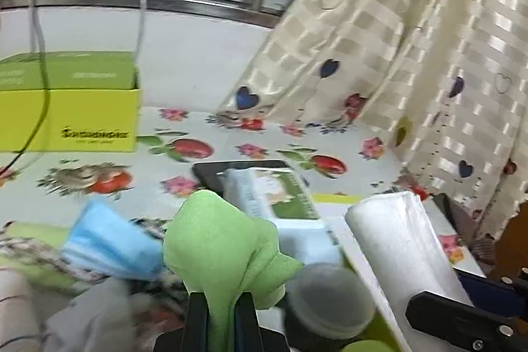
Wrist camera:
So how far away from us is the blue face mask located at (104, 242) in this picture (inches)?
9.9 inches.
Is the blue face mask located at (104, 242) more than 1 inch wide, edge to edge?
Yep.
